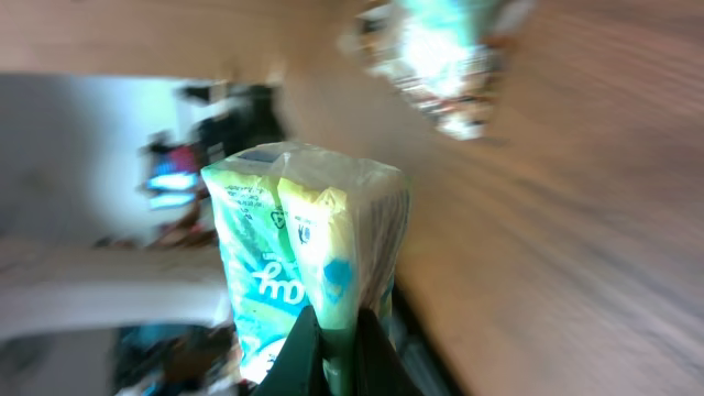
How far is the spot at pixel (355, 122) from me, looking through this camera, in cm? 45.0
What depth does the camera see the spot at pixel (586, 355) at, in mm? 200
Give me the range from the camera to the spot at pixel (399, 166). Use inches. 14.4
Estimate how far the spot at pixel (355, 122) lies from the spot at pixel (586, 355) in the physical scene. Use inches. 13.2
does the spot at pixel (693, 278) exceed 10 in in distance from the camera No.
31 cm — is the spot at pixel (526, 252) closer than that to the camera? Yes.
